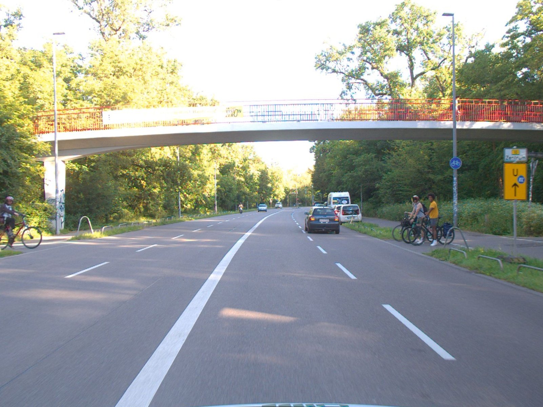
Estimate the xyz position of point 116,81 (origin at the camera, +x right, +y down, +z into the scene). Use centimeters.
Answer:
(-1180, -888, 4179)

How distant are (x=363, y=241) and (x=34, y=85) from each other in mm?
25442

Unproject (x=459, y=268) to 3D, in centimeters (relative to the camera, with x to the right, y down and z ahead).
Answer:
(468, 153, 1360)

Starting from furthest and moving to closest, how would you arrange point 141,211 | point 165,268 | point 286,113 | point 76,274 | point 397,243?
point 141,211 → point 286,113 → point 397,243 → point 165,268 → point 76,274

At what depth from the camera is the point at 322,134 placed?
32.6 m

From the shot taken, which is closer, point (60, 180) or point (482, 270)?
point (482, 270)

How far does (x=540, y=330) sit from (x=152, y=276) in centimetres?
742

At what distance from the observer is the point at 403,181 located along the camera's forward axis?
42.7 metres

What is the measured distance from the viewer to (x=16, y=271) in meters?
12.3

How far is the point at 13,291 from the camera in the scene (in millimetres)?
9543

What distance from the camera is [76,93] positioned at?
135ft

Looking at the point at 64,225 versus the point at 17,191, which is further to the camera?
the point at 64,225

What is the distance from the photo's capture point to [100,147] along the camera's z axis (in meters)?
32.3

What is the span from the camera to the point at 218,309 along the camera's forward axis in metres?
7.98

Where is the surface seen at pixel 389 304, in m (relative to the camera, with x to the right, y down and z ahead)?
(1.83, 1.49, 8.48)

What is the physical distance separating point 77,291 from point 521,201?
1063cm

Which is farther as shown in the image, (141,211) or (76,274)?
(141,211)

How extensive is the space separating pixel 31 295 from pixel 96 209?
2852cm

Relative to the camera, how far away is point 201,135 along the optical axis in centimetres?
3198

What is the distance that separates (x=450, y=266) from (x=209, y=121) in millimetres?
23819

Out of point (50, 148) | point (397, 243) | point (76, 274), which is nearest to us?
point (76, 274)

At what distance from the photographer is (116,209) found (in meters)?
41.6

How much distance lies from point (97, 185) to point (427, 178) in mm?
24699
